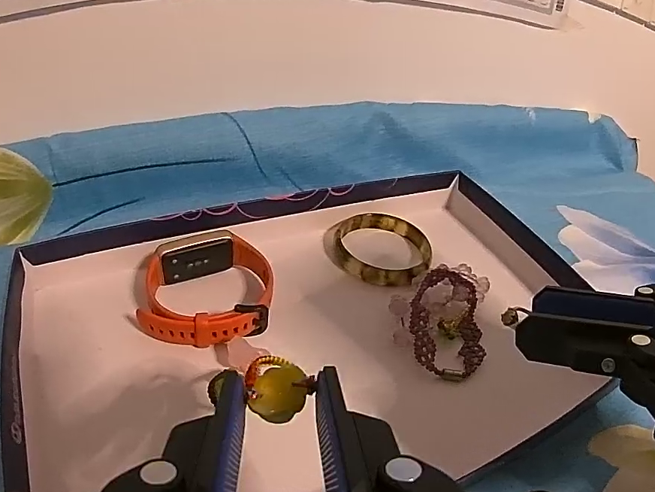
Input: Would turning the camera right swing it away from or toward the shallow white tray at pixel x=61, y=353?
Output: away from
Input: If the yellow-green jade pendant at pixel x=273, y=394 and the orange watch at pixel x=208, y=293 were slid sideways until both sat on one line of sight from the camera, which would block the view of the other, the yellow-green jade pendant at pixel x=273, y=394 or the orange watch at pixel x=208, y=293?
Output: the yellow-green jade pendant
